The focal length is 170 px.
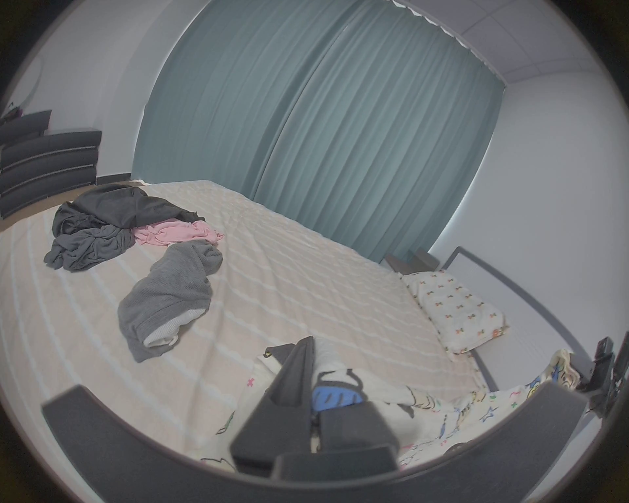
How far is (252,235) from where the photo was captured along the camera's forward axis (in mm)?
698

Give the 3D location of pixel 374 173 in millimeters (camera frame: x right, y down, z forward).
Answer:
(494, -635, 1253)

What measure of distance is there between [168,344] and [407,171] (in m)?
1.662

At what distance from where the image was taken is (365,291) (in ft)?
2.392

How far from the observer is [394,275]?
114.0 cm

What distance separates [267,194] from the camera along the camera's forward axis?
4.473 ft

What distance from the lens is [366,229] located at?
56.99 inches

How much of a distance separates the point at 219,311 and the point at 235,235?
374 millimetres

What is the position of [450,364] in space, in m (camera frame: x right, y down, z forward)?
(0.564, 0.465, 0.489)

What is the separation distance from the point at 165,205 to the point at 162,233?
0.317ft

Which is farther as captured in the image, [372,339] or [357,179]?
[357,179]

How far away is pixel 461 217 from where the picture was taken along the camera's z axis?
3.866 ft

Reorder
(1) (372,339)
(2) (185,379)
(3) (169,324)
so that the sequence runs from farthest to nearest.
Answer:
(1) (372,339)
(3) (169,324)
(2) (185,379)

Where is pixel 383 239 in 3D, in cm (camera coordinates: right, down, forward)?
(64.5, -11.1, 149.6)

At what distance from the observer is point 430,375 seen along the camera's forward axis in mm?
405

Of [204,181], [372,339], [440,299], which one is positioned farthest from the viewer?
[204,181]

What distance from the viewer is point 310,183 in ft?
4.306

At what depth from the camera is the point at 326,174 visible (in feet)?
4.201

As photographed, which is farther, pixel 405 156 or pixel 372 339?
pixel 405 156

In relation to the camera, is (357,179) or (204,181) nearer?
(204,181)

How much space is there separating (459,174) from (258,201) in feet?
5.998

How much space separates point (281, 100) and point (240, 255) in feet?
4.245

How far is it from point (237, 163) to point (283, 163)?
0.410 meters
